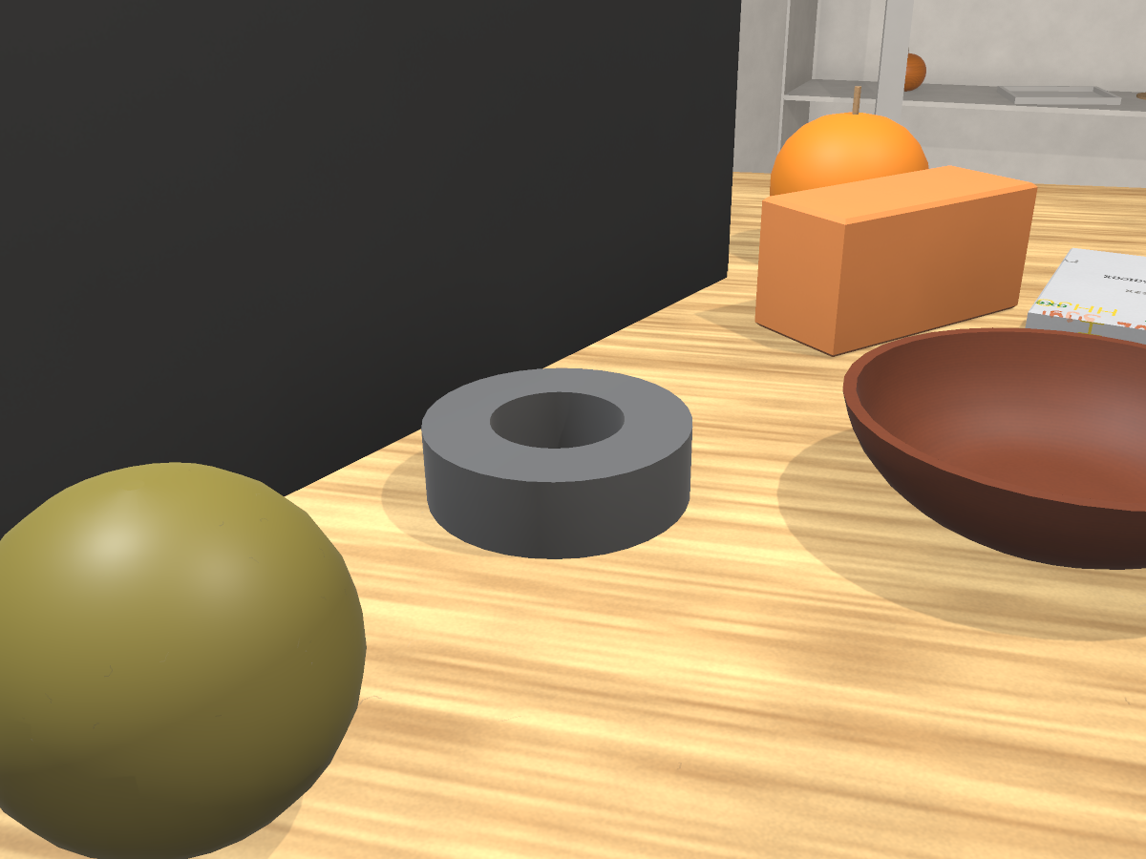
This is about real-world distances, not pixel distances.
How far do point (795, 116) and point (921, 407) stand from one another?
1.859 metres

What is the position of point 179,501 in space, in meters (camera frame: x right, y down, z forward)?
(-0.053, 0.010, 0.144)

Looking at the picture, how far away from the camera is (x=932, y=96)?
6.075 feet

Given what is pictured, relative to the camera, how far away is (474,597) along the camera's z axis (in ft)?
0.726

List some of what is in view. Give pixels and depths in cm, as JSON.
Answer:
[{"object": "bowl", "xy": [1014, 434], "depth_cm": 27.3}, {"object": "block", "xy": [891, 256], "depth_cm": 33.5}]

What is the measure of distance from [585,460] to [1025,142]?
1.997 m

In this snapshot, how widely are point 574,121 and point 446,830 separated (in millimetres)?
216

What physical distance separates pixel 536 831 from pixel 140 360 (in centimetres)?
12.6

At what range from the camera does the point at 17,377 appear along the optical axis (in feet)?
0.658

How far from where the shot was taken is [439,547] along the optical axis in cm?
23.9

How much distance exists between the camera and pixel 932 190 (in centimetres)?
35.2

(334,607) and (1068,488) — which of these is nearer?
(334,607)

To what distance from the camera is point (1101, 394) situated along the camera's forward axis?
27.1 cm

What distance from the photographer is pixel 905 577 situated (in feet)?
0.740

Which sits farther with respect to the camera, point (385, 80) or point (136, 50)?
point (385, 80)

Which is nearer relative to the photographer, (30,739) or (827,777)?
(30,739)

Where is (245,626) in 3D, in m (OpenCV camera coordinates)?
(-0.042, 0.025, 0.137)

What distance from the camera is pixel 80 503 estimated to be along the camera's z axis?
0.144m
